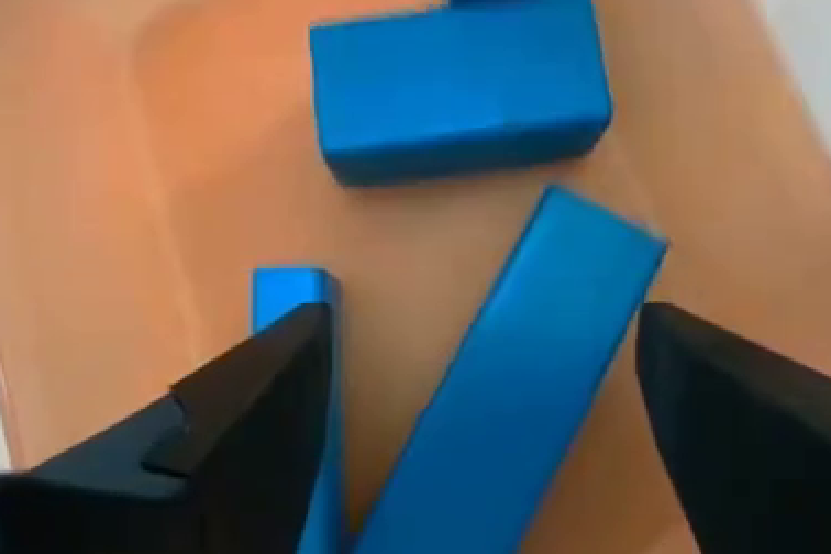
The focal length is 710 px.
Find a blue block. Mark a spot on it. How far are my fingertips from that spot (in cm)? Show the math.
Where the fingertips would meet: at (488, 338), depth ≈ 11.0 cm
Blue block: at (456, 89), depth ≈ 14.8 cm
Forward = object depth − fingertip depth = 14.8 − 11.0 = 3.8 cm
Right of the fingertips ≈ -0.3 cm
Down from the fingertips ≈ -4.5 cm
Straight-line distance = √(forward² + right² + down²) = √(3.8² + (-0.3)² + (-4.5)²) = 5.9 cm
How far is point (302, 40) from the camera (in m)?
0.183
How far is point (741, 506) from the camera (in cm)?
7.8
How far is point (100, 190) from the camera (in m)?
0.166
